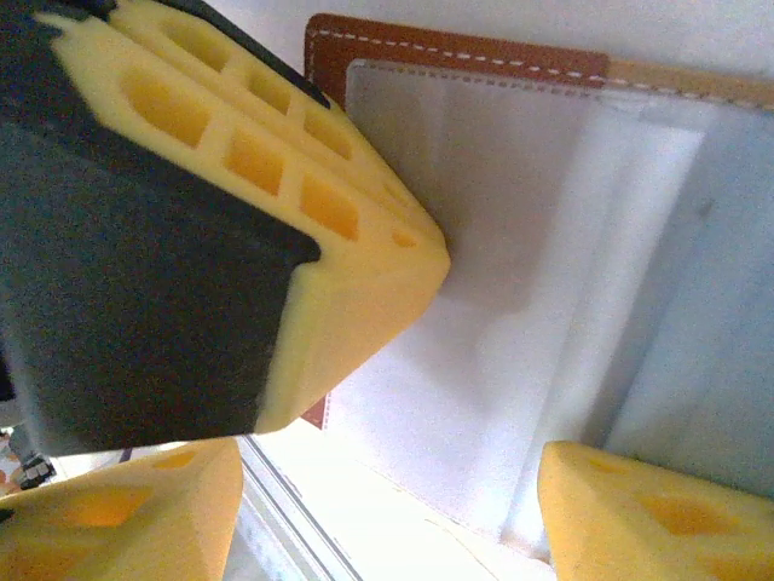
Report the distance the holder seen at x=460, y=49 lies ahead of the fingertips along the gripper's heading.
~0.9 in
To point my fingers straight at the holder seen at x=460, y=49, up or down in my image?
up
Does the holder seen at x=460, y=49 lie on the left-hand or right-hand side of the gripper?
right
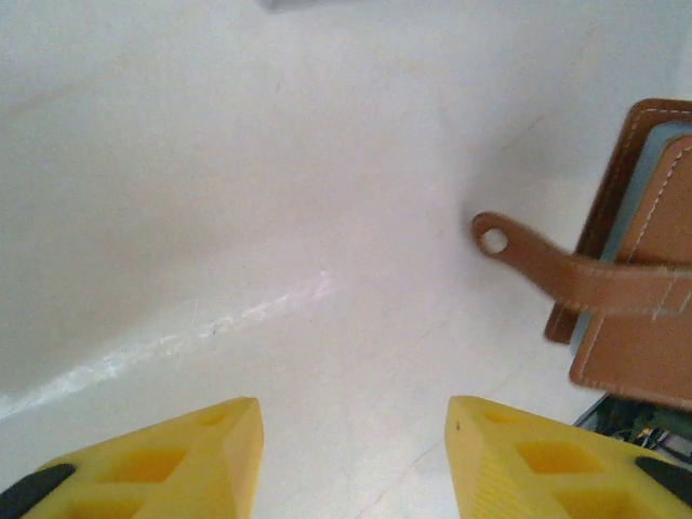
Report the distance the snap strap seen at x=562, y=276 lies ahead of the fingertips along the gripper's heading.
~2.2 in
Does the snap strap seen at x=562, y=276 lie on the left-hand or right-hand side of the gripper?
right
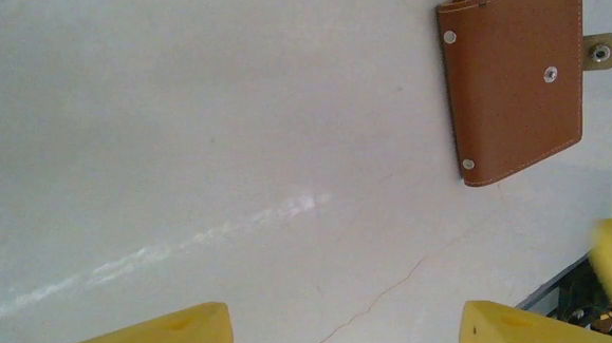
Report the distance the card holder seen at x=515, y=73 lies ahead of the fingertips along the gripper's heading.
~6.2 in
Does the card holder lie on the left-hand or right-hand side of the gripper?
right
